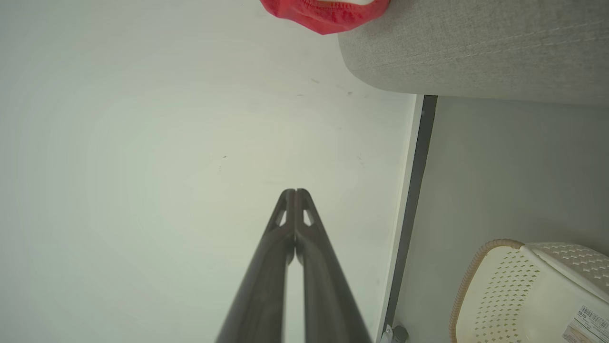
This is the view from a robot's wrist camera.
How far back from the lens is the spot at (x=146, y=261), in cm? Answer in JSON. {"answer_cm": 61.5}
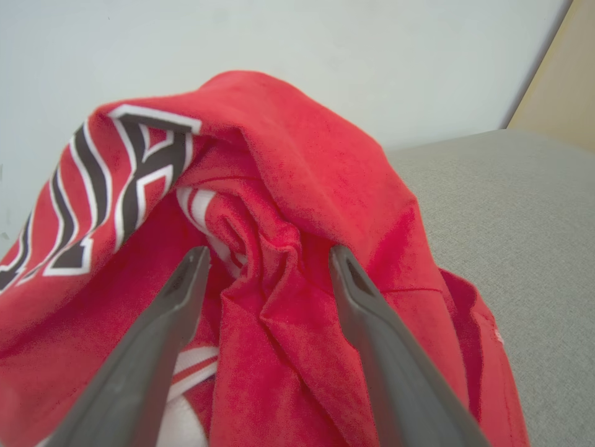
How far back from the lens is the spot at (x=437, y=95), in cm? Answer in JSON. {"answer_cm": 67.3}
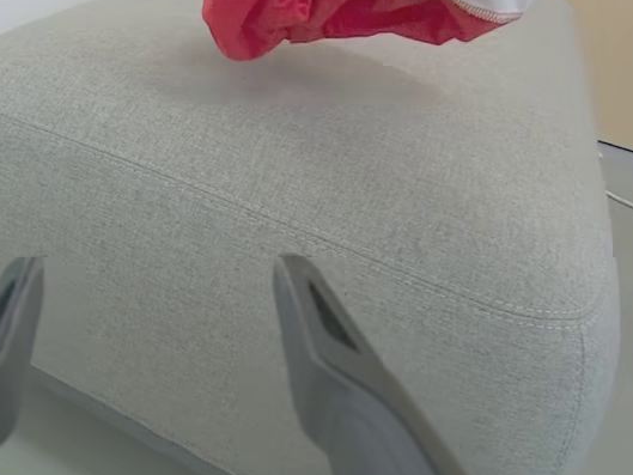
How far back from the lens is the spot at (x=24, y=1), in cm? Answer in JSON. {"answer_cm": 61.7}
